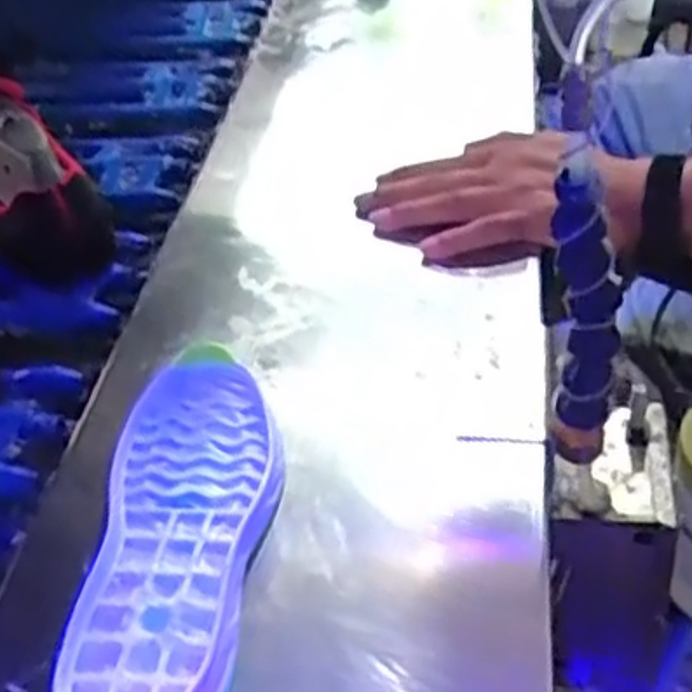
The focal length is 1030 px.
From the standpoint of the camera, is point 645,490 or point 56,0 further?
point 56,0

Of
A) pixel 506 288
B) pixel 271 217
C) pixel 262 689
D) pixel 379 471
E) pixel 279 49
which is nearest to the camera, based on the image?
pixel 262 689

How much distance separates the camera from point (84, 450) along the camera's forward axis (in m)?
0.54

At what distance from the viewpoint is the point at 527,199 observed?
62.6 cm

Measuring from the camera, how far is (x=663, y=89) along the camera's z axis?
0.97 metres

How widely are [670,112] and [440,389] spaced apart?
1.808 ft

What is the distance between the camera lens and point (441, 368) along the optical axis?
54.4 centimetres

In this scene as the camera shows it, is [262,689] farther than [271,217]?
No

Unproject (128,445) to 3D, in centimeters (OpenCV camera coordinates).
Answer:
(-10.8, 4.9, 52.5)

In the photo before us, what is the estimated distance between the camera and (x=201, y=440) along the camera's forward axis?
524 millimetres

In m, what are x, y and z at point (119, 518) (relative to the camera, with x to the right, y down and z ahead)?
(-0.104, 0.079, 0.487)

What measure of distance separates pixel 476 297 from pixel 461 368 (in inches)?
2.69

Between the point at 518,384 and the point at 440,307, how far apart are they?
0.08 m

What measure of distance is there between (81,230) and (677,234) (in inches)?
14.65

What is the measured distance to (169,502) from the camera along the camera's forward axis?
0.49 metres

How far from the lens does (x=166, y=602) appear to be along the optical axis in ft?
1.46

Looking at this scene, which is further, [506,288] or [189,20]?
[189,20]

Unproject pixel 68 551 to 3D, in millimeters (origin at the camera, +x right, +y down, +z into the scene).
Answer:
(-127, 94, 491)

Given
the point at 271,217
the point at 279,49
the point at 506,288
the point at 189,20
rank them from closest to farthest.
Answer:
the point at 506,288, the point at 279,49, the point at 189,20, the point at 271,217

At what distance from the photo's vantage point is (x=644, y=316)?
2.442ft

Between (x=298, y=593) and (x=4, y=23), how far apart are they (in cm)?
82.3

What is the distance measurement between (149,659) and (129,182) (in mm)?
451

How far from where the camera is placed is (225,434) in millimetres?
525
